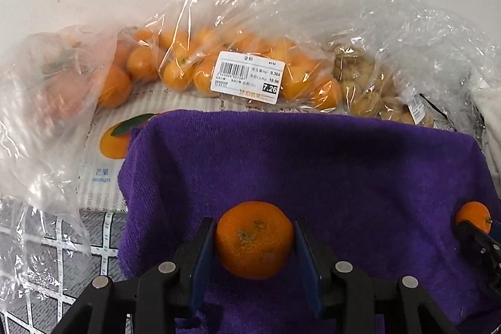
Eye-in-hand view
Could you tell me whether the mandarin would fit into a gap 0.08 m wide? (yes/no)
Yes
what's the real distance the mango box at (109, 149) to the purple towel at (314, 168)
Round it.
Around 0.16 m
In this image, which is closer: the mango box or the mandarin?
The mandarin
How far is the purple towel from where the picture was taken? Round it.
Around 0.16 m
